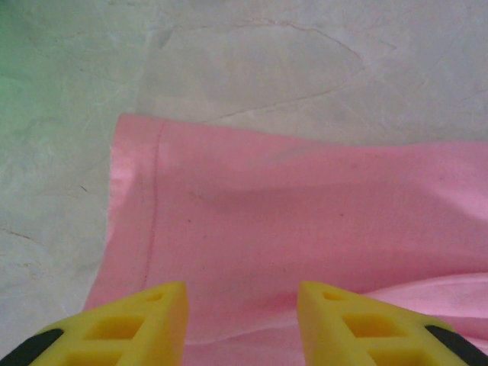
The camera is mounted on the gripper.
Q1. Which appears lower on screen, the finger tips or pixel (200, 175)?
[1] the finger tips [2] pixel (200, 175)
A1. 1

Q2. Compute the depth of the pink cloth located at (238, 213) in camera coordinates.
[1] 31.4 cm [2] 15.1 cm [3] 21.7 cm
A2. 2

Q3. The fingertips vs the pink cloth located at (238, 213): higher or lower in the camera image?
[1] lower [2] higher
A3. 1

